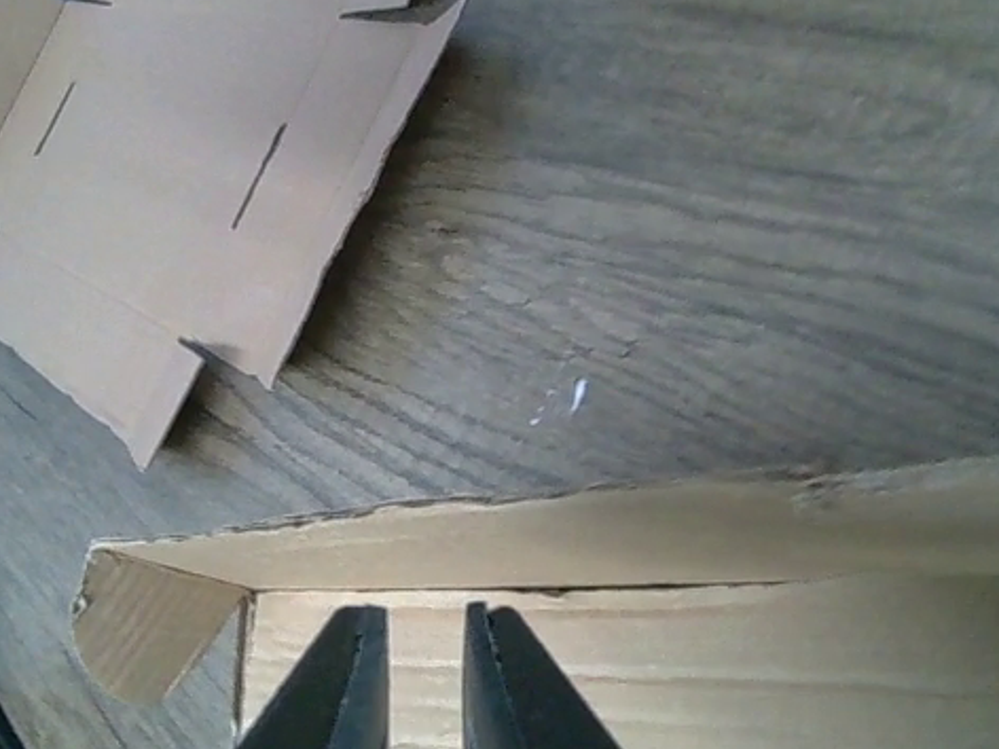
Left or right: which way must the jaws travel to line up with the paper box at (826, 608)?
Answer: right
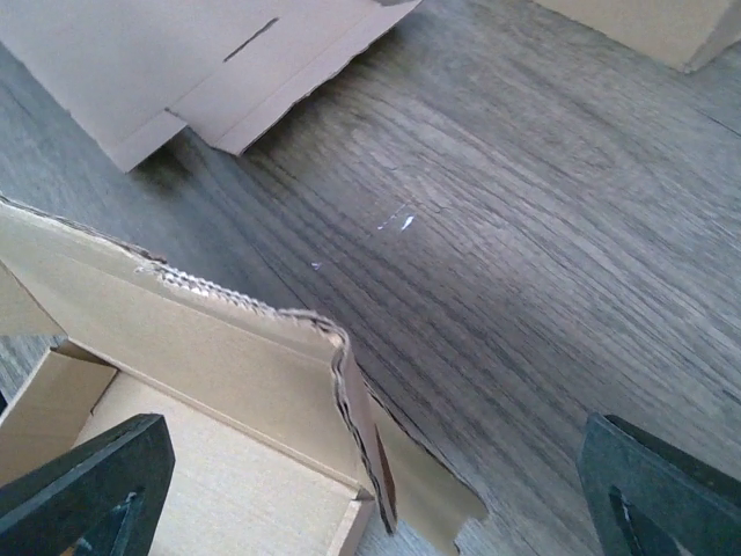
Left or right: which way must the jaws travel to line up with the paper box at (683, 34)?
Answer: right
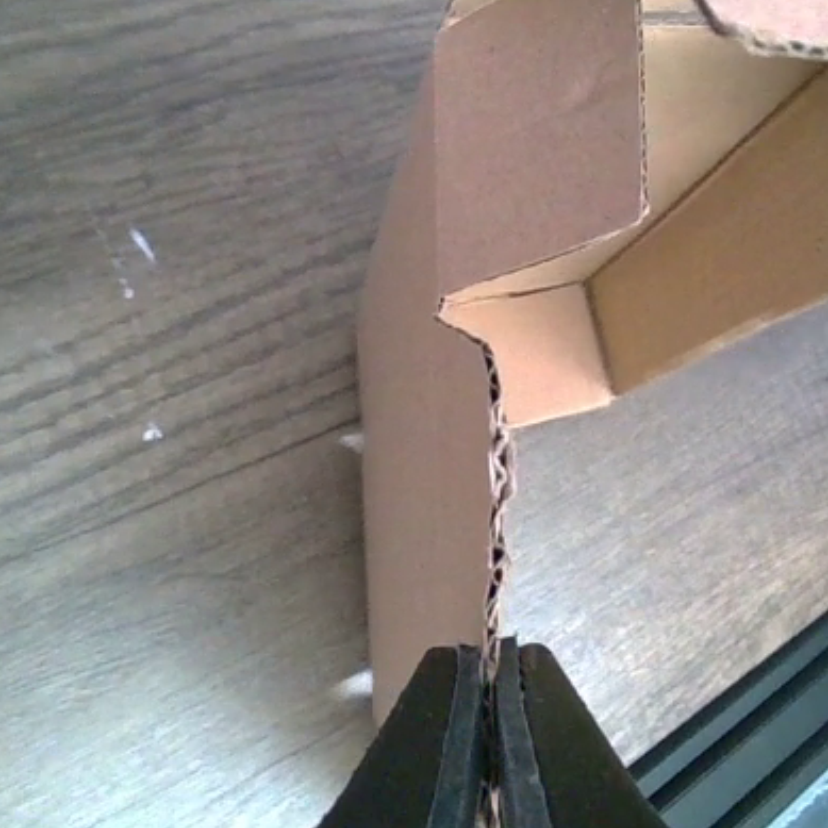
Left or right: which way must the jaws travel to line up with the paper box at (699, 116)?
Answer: right
